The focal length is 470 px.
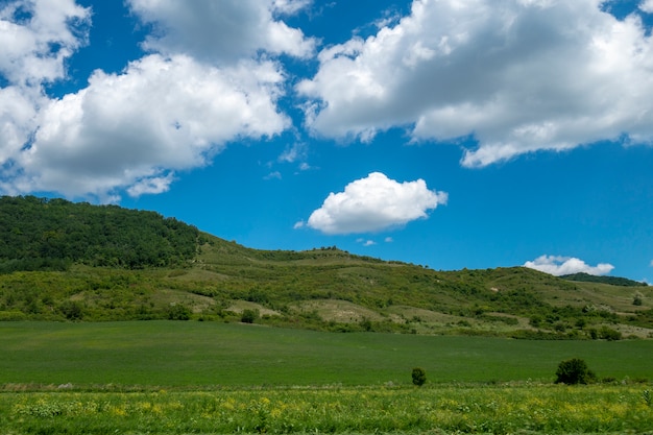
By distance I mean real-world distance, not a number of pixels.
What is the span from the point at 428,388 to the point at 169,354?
155ft

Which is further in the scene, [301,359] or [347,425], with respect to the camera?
[301,359]

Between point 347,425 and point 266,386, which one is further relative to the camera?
point 266,386

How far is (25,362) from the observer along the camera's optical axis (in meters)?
64.2

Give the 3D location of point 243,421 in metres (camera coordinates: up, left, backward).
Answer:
(-8.74, 3.55, -19.91)

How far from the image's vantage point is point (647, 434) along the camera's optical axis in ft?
54.3

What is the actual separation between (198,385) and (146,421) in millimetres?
29225

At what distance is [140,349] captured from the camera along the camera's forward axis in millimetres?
78562

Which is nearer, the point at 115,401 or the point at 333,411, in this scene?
the point at 333,411

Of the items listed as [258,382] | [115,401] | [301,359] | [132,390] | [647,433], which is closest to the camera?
[647,433]

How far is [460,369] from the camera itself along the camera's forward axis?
65125 millimetres

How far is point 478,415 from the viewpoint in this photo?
20781 mm

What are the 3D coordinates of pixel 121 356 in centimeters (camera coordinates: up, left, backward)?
(-2122, 3135, -7119)

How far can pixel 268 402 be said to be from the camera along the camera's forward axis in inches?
1007

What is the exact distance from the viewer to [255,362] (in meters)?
69.1

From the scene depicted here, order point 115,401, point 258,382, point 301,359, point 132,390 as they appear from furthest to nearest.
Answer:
point 301,359
point 258,382
point 132,390
point 115,401

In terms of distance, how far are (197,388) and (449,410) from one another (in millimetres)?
29954

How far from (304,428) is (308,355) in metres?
61.6

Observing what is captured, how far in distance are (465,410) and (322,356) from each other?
57.2m

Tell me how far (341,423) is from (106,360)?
58886 mm

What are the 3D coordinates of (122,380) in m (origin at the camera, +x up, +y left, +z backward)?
(-17.97, 22.52, -51.41)

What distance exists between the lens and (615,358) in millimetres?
79500

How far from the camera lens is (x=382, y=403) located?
25.9 meters
